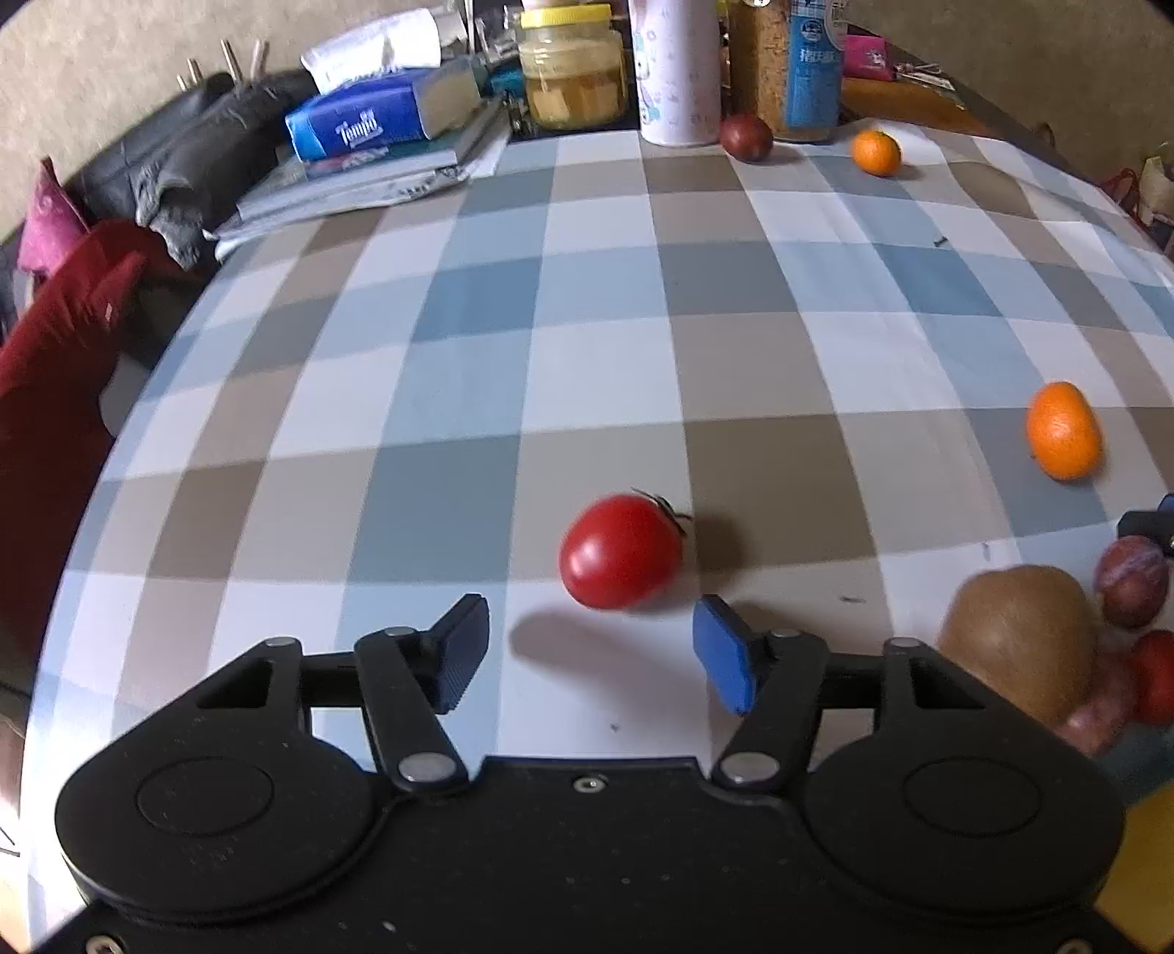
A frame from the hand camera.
Q: If depth is the z coordinate along the optical axis, pointing away from the lens, is the depth of the brownish fruit at (1017, 627) lower than that of the dark red round fruit at (748, 137)?
A: yes
Q: With image rows numbered from the top starting at zero, is the row number of the red tomato at (621, 551) smaller than that of the dark red round fruit at (748, 137)?
A: no
Q: For the brownish fruit at (1017, 627) to have a smaller x coordinate than the white cylinder at (674, 34), which way must the x-axis increase across the image: right or left?
A: left
Q: If the camera pans steadily, which direction, left or right, keeps the brownish fruit at (1017, 627) in view the longest?
A: right
Q: With +z pointing forward from the camera, does the red tomato at (621, 551) have the lesser z coordinate compared with the dark red round fruit at (748, 137)?
A: yes
Q: Calling sorted(objects, key=lambda o: o.y) on pixel coordinates with y pointing down, which is first, the brownish fruit at (1017, 627) or the dark red round fruit at (748, 137)?
A: the dark red round fruit
